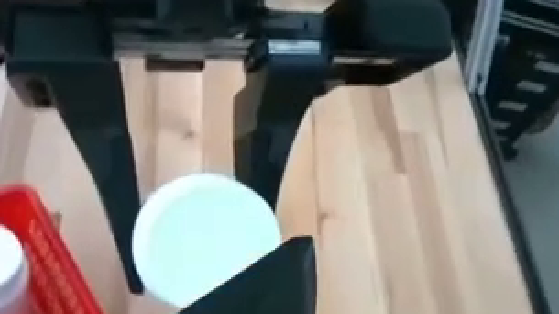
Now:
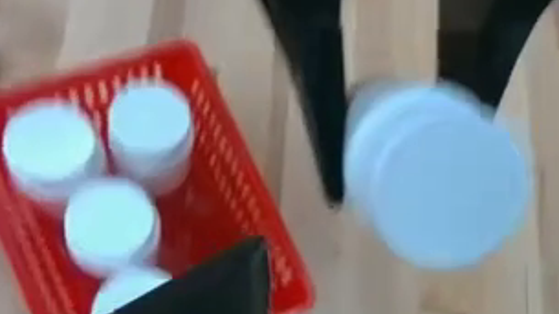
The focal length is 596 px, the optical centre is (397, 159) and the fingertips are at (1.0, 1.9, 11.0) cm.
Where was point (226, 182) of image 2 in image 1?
out of view
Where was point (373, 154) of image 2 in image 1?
[146, 225]
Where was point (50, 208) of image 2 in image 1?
out of view
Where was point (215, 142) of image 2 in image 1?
[52, 279]
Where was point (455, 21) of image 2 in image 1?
[240, 129]
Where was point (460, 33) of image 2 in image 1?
[242, 138]
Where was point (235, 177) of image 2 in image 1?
[73, 311]
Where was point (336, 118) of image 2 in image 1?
[129, 217]
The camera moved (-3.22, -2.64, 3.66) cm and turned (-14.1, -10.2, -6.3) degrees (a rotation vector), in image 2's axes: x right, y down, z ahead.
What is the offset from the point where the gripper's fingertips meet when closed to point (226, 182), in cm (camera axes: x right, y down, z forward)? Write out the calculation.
In image 1: out of view, so can't triangulate
Depth ≈ 32.8 cm
Right of the camera = (x - centre x) × depth / focal length = (226 - 397) × 32.8 / 596 = -9.4 cm
Down from the camera = (y - centre y) × depth / focal length = (182 - 159) × 32.8 / 596 = 1.3 cm
From the fingertips = (right, down, depth) - fingertips = (-9.4, 1.3, 32.8) - (1.0, 1.9, 11.0) = (-10.4, -0.6, 21.8) cm
Between the fingers? no
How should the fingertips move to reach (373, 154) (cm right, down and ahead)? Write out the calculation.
In image 1: (146, 225)
Lens distortion: small
With the camera's turn undone = (146, 225) rotated by (14.1, 10.2, 6.3) degrees = (265, 57)
Disparity in x = 265 - 373 = -108 px
Pixels from centre = 265 - 397 = -132 px
Depth = (focal length × move right - pixels from centre × move ahead) / disparity = (596 × (-3.22) - (-132) × 3.66) / (-108) = (-1919.12 - (-483.12)) / (-108) = -1436 / (-108) = 13.3 cm
Right of the camera = (x - centre x) × depth / focal length = (373 - 397) × 13.3 / 596 = -0.5 cm
Down from the camera = (y - centre y) × depth / focal length = (154 - 159) × 13.3 / 596 = -0.1 cm
From the fingertips = (right, down, depth) - fingertips = (-0.5, -0.1, 13.3) - (1.0, 1.9, 11.0) = (-1.5, -2.0, 2.3) cm
Between the fingers? no
